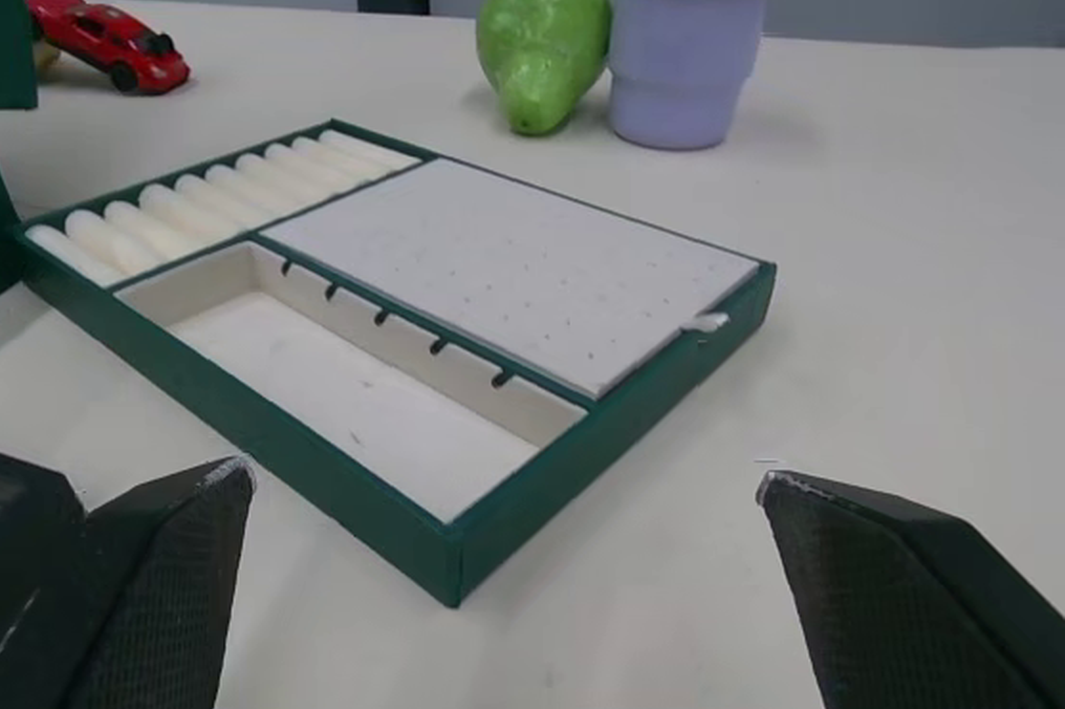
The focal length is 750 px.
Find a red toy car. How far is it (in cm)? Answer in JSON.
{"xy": [109, 42], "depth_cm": 42.7}
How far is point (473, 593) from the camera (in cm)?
16.6
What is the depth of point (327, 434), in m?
0.205
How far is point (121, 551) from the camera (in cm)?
6.8
